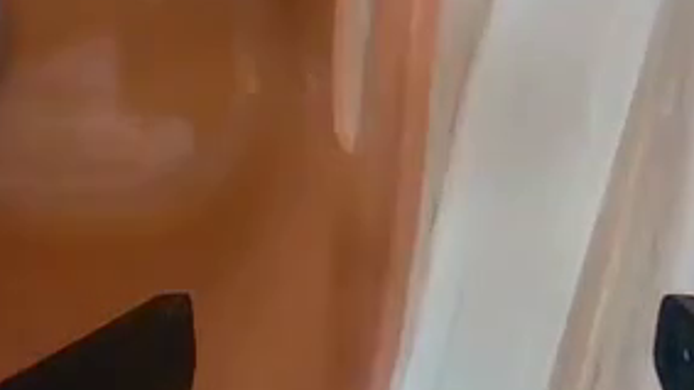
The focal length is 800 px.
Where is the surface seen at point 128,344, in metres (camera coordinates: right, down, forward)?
(-0.024, 0.016, 0.087)

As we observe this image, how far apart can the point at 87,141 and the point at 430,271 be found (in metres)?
0.097

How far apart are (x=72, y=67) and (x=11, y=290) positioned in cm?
5.6

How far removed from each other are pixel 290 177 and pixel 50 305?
0.217ft

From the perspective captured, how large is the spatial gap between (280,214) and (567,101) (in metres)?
0.081

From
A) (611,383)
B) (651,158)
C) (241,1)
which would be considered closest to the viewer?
(241,1)

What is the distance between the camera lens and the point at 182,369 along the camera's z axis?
100 mm

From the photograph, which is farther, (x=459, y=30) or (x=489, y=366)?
(x=489, y=366)

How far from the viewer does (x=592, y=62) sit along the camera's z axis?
0.205 meters

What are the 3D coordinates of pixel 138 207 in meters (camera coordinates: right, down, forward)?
(-0.054, 0.003, 0.206)

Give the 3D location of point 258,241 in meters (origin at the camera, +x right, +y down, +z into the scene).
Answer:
(-0.022, 0.012, 0.202)

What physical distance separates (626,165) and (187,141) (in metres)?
0.117

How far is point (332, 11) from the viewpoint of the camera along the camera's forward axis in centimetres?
19.5

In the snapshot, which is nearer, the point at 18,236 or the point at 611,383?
the point at 18,236

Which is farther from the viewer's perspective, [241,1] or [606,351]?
[606,351]

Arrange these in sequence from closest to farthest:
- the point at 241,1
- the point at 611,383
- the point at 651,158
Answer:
the point at 241,1, the point at 651,158, the point at 611,383

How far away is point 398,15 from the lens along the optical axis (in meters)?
0.196

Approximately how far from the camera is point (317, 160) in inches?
8.04

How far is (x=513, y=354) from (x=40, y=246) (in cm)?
13.3

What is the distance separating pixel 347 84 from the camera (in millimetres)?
200

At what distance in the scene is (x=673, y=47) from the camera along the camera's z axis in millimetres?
205

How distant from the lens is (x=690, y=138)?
0.213 meters

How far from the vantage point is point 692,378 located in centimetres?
9.7
